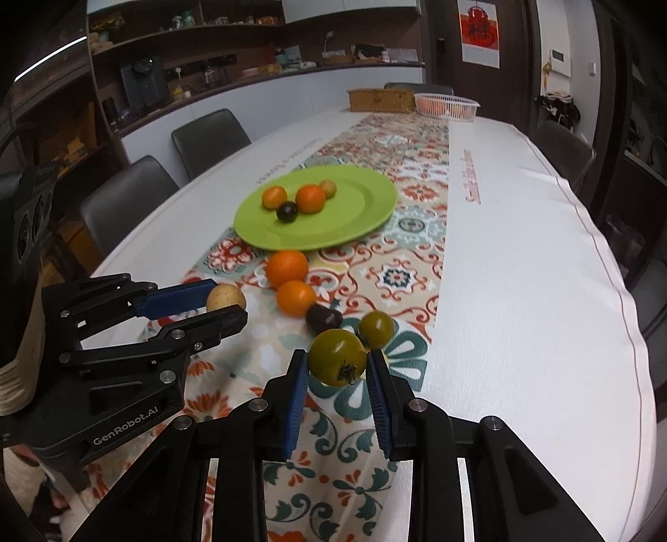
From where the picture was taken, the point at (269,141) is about 26.1 inches away.
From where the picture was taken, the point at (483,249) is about 10.0 inches away.
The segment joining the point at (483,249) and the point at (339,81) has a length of 77.7 inches.
